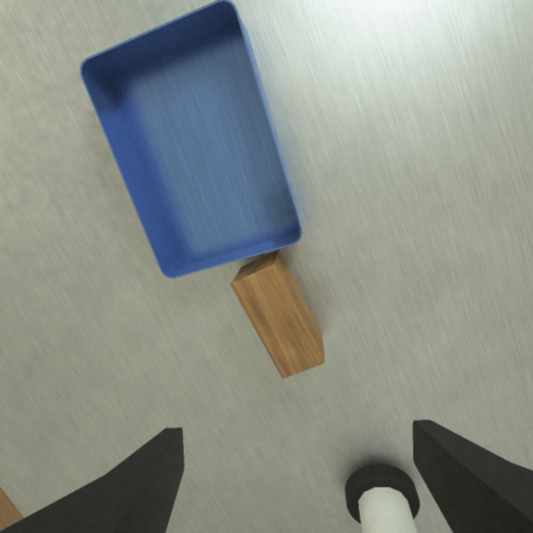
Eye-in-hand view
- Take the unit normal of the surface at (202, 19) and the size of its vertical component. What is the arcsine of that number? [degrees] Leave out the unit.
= 0
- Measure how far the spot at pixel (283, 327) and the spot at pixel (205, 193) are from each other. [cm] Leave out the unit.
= 16.0
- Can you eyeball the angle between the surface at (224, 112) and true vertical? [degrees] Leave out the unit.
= 90
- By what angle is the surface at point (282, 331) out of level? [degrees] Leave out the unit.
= 0
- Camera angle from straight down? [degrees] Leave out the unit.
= 18
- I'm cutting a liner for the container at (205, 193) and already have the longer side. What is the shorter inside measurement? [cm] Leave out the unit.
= 14.3
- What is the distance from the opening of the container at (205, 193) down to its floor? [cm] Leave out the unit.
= 4.5
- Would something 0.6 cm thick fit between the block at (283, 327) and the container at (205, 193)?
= yes
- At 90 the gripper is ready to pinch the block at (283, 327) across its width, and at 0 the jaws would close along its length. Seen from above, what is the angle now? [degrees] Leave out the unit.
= 65
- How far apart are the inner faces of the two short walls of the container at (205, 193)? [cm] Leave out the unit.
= 20.3
